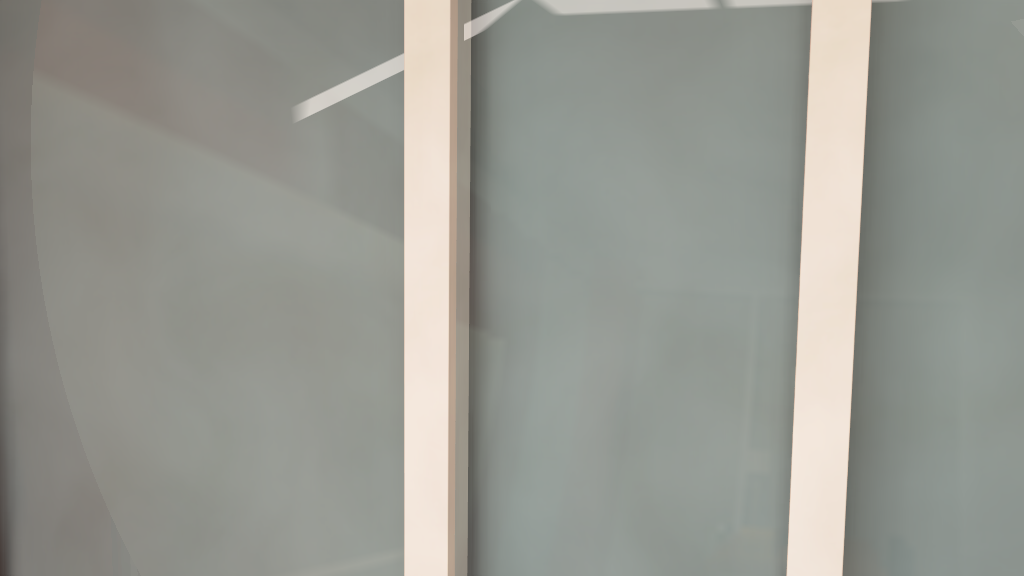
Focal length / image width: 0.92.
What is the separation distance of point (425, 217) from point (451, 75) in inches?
8.00

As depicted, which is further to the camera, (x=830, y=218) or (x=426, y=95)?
(x=426, y=95)

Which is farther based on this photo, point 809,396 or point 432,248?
point 432,248

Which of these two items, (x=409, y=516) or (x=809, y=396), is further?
(x=409, y=516)

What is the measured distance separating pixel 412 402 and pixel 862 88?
74.6cm

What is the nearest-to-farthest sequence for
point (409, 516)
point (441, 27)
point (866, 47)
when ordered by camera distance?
point (866, 47) → point (441, 27) → point (409, 516)

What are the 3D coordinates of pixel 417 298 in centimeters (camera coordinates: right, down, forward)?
(-13.7, 1.5, 136.7)

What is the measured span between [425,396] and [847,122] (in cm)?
68.7

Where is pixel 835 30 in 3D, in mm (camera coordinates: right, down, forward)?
(401, -319, 1169)

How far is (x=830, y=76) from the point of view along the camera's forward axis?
1176 mm

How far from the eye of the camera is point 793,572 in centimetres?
125.0

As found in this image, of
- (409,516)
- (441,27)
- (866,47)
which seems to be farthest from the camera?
(409,516)

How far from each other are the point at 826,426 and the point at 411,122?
70.0 cm

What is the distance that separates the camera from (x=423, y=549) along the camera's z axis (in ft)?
4.606

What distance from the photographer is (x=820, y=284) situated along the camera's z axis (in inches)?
47.41

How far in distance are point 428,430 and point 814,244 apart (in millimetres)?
601

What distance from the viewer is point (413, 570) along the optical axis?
1.412 m

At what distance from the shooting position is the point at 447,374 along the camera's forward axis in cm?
136.5

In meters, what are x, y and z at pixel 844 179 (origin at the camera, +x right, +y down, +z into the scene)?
(0.417, -0.136, 1.183)

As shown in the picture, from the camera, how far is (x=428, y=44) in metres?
1.324

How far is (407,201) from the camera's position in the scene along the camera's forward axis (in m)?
1.356

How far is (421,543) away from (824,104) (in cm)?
83.6

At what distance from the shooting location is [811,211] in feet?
3.932
